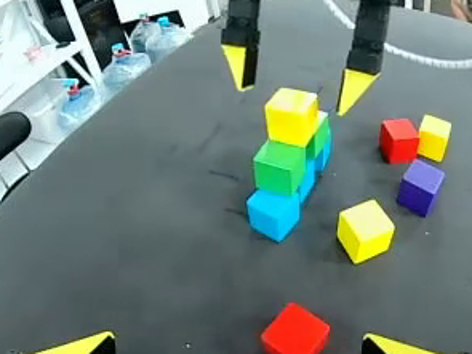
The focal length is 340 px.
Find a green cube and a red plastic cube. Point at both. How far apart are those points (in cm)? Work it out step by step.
Green cube: pixel (279, 164), depth ≈ 23.6 cm
Red plastic cube: pixel (296, 335), depth ≈ 18.7 cm
Offset across the image ≈ 10.7 cm
Depth offset = 23.6 − 18.7 = 4.9 cm
Total distance = √(offset across the image² + depth offset²) = √(10.7² + 4.9²) = 11.8 cm
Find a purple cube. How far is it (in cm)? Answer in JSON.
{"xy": [421, 183], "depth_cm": 24.1}
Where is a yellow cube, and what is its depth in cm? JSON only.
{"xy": [365, 225], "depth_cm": 22.7}
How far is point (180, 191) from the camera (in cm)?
32.1
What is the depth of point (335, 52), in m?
0.466
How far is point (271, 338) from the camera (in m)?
0.188
